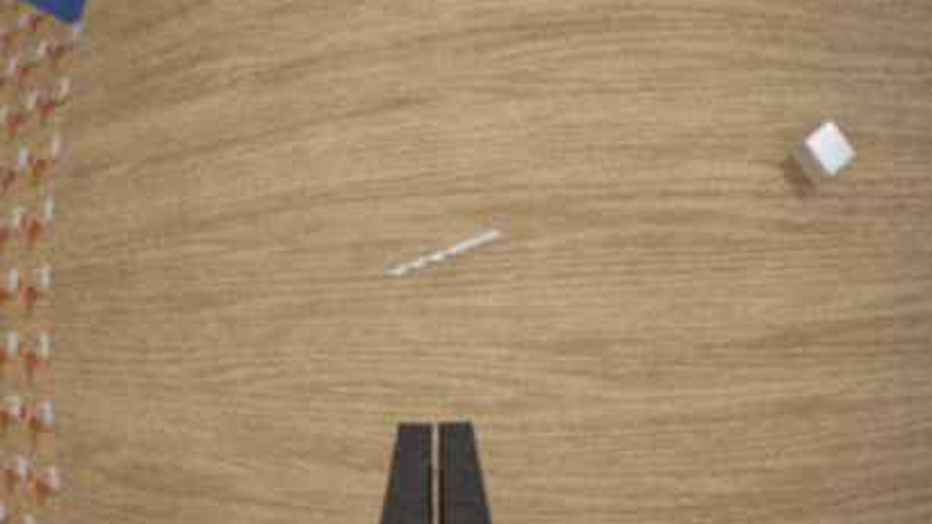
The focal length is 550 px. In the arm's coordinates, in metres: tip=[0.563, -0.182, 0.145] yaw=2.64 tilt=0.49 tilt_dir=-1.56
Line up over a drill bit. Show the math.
Drill bit: pixel (450, 251)
Where the gripper would land: (521, 378)
Error right in the picture ≈ -0.037 m
Error up in the picture ≈ 0.069 m
Picture right, in the arm's axes = (cos(yaw), sin(yaw)) = (cos(2.64), sin(2.64)) = (-0.877, 0.481)
Picture up, in the arm's axes = (-sin(yaw), cos(yaw)) = (-0.481, -0.877)
Move = error right · picture right + error up · picture up = -0.037 · (-0.877, 0.481) + 0.069 · (-0.481, -0.877) = (-0.001, -0.078) m
New position = tip + move = (0.563, -0.182) + (-0.001, -0.078) = (0.562, -0.260) m
Length of the move = √((-0.001)² + (-0.078)²) = 0.078 m
Lined up before moving (within 0.02 m)? 0.078 ≥ 0.02, so no
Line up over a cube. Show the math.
Cube: pixel (823, 153)
Where the gripper would land: (521, 378)
Error right in the picture ≈ 0.170 m
Error up in the picture ≈ 0.113 m
Picture right, in the arm's axes = (cos(yaw), sin(yaw)) = (cos(2.64), sin(2.64)) = (-0.877, 0.481)
Picture up, in the arm's axes = (-sin(yaw), cos(yaw)) = (-0.481, -0.877)
Move = error right · picture right + error up · picture up = 0.170 · (-0.877, 0.481) + 0.113 · (-0.481, -0.877) = (-0.203, -0.017) m
New position = tip + move = (0.563, -0.182) + (-0.203, -0.017) = (0.360, -0.199) m
Length of the move = √((-0.203)² + (-0.017)²) = 0.204 m
Lined up before moving (within 0.02 m)? 0.204 ≥ 0.02, so no
